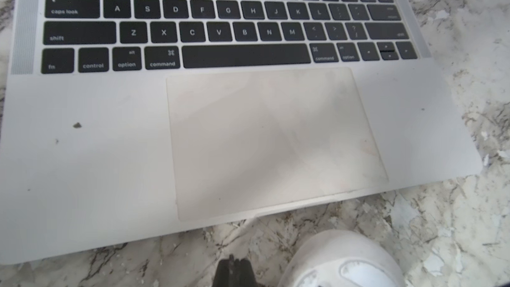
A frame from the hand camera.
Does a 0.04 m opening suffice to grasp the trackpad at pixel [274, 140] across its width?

No.

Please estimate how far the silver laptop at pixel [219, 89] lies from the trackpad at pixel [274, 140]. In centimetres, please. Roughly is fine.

About 5 cm, straight-line.

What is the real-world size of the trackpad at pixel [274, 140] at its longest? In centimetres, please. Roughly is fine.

Around 14 cm, longest side.

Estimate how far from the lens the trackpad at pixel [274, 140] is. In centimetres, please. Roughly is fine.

The camera is 14 cm from the trackpad at pixel [274, 140].

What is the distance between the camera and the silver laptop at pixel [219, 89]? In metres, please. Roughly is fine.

That's 0.14 m.

